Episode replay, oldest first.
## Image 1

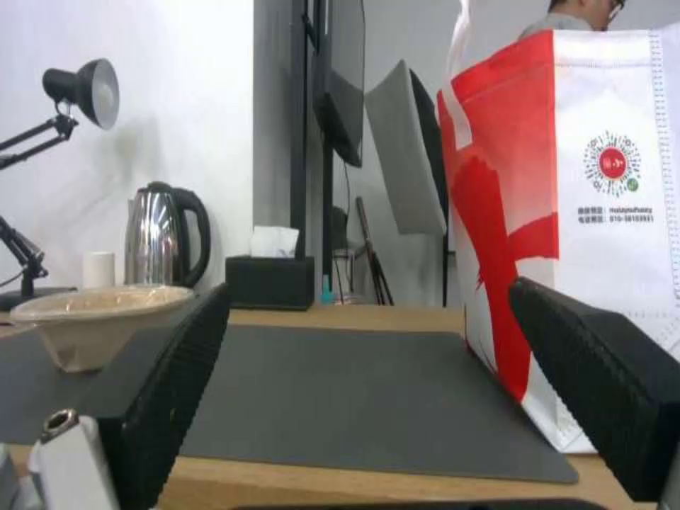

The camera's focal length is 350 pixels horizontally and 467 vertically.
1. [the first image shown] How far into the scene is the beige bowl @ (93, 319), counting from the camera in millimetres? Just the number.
392
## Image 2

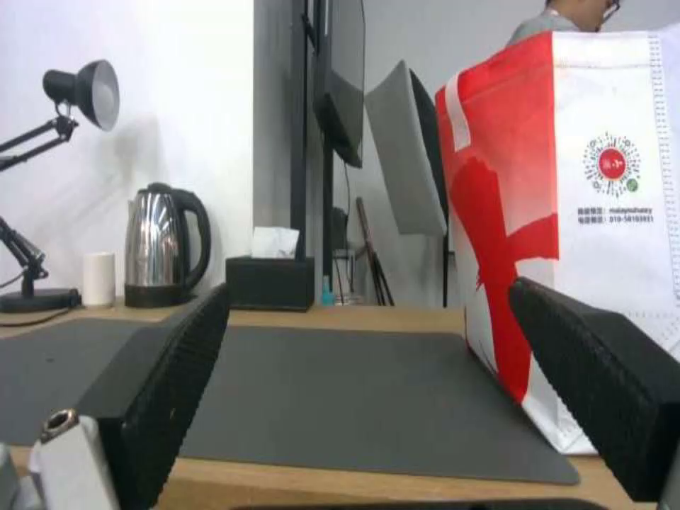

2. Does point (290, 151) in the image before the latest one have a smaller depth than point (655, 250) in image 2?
no
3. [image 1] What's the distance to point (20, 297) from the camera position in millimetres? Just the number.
772
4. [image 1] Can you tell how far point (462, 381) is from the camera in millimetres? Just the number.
440
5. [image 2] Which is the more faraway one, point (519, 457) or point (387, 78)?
point (387, 78)
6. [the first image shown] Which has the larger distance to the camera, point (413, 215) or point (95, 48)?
point (413, 215)
